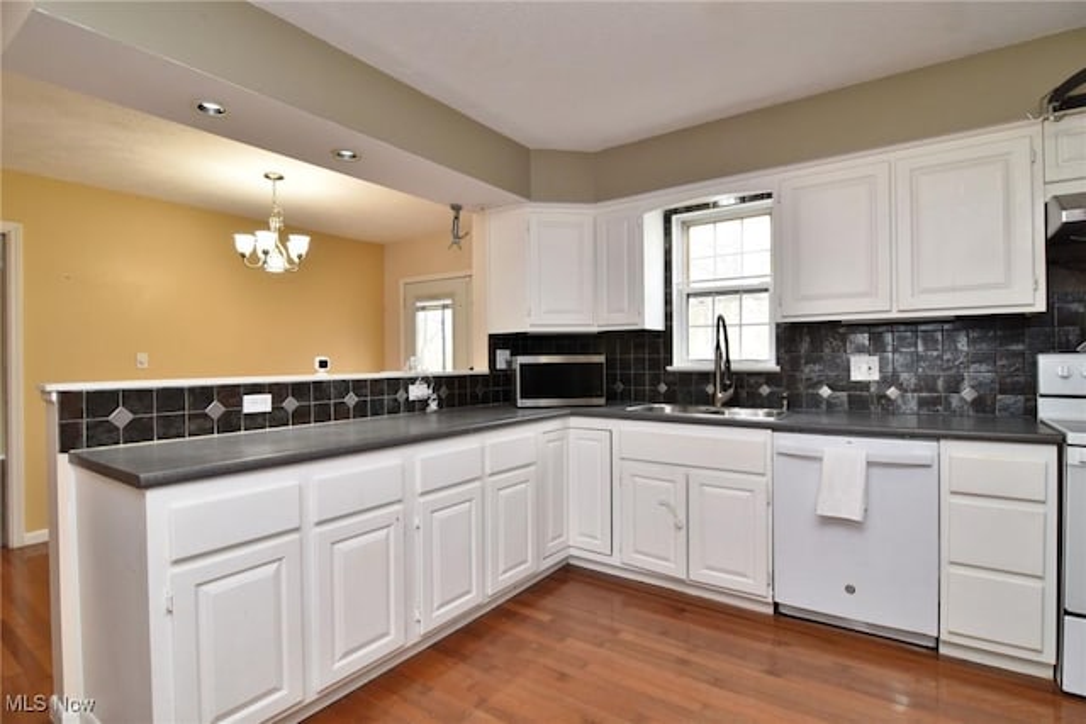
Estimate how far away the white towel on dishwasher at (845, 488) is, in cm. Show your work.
Endpoints: (848, 445), (839, 519)
Real size ≈ 30.4 cm
Size in the image = √((848 − 839)² + (519 − 445)²) = 75 px
Focal length ≈ 550 px
Distance = focal length × real size ÷ size in the image = 550 × 30.4 ÷ 75 = 222.9 cm
